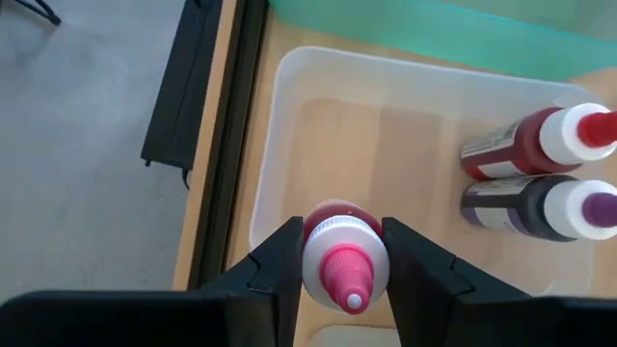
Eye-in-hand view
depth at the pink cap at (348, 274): 80 millimeters
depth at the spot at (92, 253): 1067 millimeters
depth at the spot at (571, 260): 230 millimeters
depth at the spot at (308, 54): 241 millimeters
